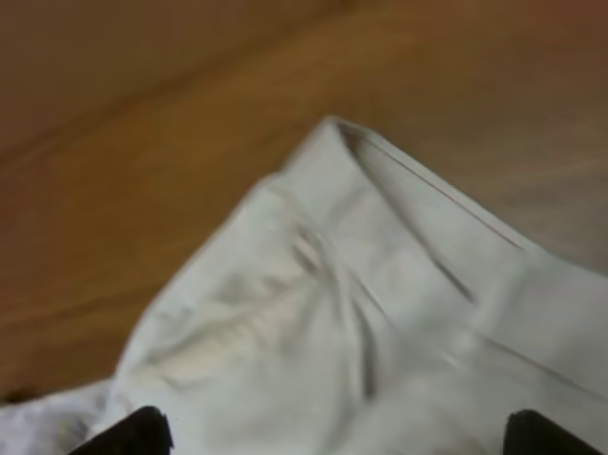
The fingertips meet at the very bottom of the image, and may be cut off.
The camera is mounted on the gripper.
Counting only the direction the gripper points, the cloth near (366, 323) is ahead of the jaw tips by 161mm.
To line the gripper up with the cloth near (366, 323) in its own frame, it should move 17mm to the right and 74mm down.
